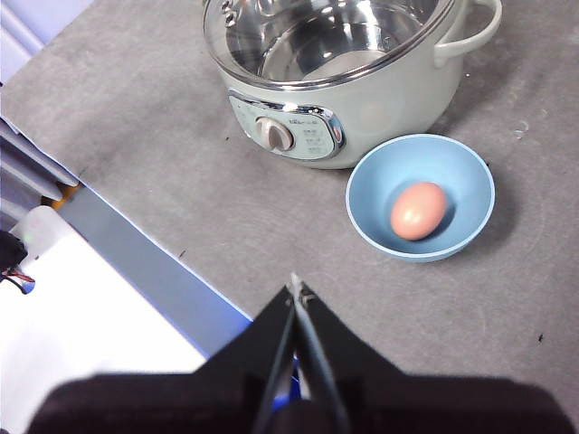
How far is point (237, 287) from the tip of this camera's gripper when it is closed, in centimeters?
29.1

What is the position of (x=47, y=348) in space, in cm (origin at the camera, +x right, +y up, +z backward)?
(-27.7, -14.8, -45.4)

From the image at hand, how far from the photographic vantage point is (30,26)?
130.8 centimetres

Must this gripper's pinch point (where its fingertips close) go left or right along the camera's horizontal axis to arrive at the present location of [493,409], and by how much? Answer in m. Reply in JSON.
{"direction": "right", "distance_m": 0.026}

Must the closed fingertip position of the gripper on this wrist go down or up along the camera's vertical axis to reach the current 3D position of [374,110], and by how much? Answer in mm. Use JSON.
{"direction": "up", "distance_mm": 117}

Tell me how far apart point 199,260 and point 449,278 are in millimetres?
253

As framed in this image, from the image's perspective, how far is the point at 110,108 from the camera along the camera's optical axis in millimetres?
606

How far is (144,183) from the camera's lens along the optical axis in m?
0.518

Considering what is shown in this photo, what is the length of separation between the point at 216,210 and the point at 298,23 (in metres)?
0.239

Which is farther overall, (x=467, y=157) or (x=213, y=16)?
(x=213, y=16)

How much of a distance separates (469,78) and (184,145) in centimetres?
35.2

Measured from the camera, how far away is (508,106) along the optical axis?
1.399 ft

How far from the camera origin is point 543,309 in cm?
33.0

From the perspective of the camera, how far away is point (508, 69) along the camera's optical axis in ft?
1.467

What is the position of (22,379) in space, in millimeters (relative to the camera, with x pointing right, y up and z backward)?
(-301, -179, -446)

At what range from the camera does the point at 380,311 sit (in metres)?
0.365

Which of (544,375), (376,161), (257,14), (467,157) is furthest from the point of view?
(257,14)

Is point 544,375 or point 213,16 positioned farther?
point 213,16

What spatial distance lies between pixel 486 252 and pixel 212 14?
34.5cm

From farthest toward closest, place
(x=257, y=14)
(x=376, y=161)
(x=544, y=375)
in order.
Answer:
(x=257, y=14), (x=376, y=161), (x=544, y=375)

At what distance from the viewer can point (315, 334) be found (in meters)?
0.095

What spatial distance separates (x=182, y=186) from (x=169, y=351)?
7.55 inches

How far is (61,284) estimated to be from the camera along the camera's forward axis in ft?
1.603

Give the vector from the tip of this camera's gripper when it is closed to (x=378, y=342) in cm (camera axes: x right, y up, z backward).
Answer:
(7.1, -8.3, -21.9)

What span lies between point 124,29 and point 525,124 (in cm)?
63.7

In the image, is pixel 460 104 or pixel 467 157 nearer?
pixel 467 157

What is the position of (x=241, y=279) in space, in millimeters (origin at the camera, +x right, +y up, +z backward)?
(-57, -66, -417)
